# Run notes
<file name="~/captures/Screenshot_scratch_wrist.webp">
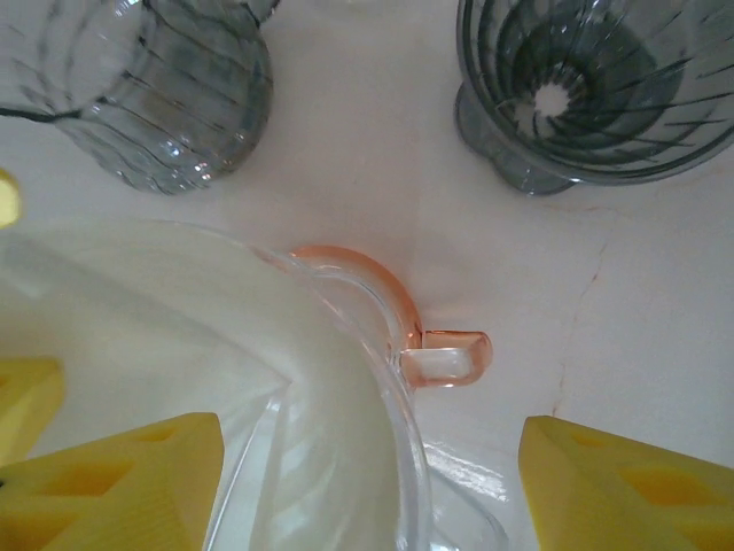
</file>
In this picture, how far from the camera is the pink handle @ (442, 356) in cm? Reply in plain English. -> The pink handle @ (442, 356) lies at roughly 17.2 cm from the camera.
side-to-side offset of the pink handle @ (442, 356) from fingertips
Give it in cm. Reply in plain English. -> Measured left/right from the fingertips, the pink handle @ (442, 356) sits 2.7 cm right.
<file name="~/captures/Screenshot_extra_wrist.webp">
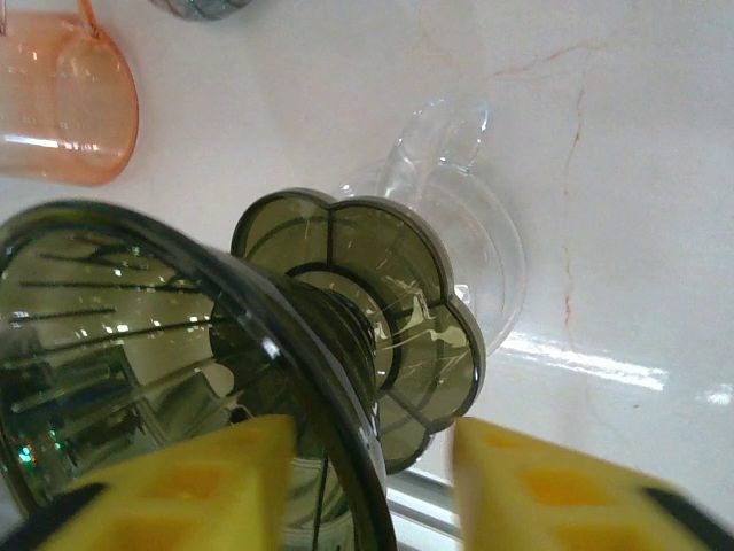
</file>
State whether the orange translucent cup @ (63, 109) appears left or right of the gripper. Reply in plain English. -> The orange translucent cup @ (63, 109) lies to the gripper's left.
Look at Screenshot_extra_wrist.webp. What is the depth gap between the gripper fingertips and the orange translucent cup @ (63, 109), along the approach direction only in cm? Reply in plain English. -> Only counting the approach direction, the orange translucent cup @ (63, 109) is forward of the fingertip plane by 25.2 cm.
